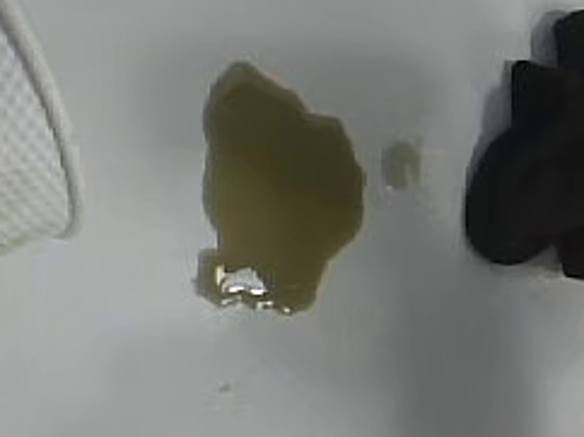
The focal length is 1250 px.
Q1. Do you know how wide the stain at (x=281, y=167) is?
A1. 5.3 cm

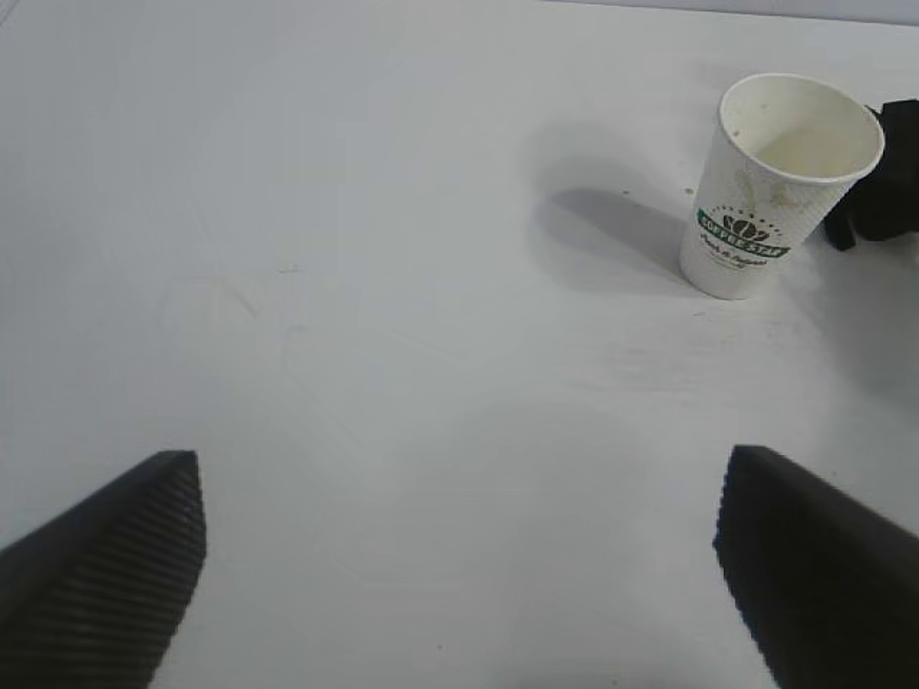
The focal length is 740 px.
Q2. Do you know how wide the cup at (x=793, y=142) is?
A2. 7.3 cm

